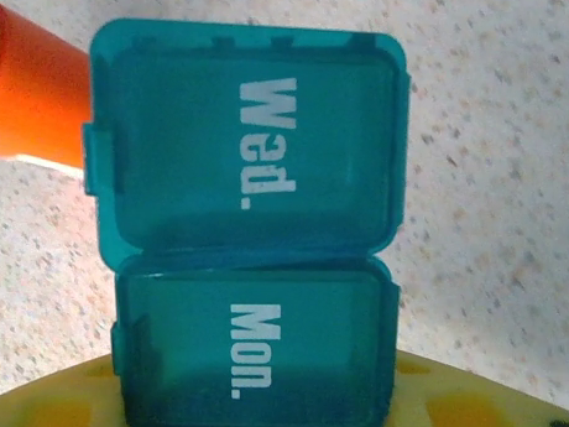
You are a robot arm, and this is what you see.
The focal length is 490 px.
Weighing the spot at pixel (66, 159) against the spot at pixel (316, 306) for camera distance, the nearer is the spot at pixel (316, 306).
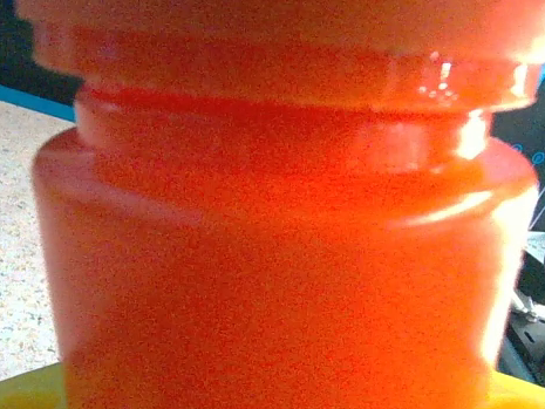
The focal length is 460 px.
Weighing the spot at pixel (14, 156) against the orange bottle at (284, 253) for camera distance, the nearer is the orange bottle at (284, 253).
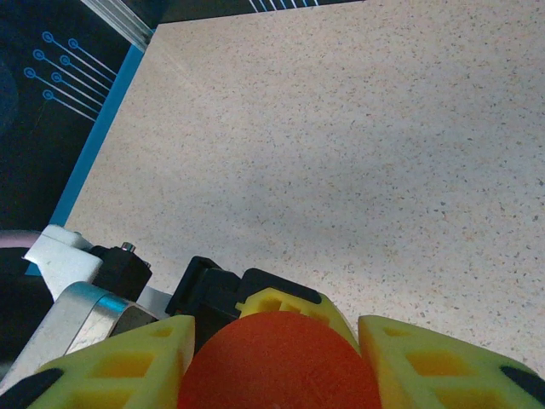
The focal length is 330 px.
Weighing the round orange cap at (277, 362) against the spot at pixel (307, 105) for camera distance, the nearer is the round orange cap at (277, 362).
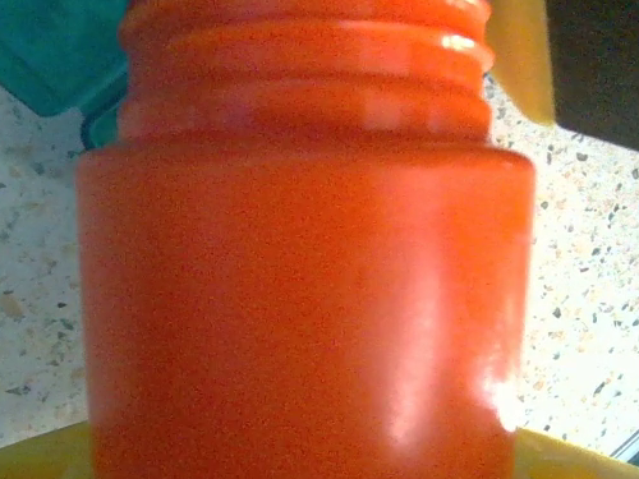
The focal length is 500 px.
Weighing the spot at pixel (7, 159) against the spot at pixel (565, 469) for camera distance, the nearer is the spot at pixel (565, 469).
